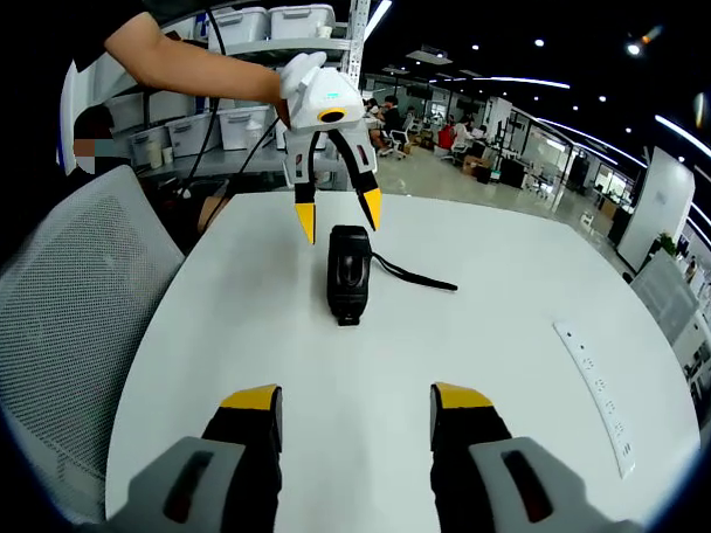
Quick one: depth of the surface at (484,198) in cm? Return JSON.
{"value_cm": 312.0}
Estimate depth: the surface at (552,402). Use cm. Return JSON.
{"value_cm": 18.5}
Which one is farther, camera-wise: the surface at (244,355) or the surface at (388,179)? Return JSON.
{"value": "surface at (388,179)"}
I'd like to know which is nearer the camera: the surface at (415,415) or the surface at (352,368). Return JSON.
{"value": "surface at (415,415)"}
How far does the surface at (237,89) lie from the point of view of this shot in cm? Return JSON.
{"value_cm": 22.9}
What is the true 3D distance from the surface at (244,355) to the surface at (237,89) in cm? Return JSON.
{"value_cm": 31.8}
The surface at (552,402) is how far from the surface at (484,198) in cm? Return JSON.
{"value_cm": 354.6}
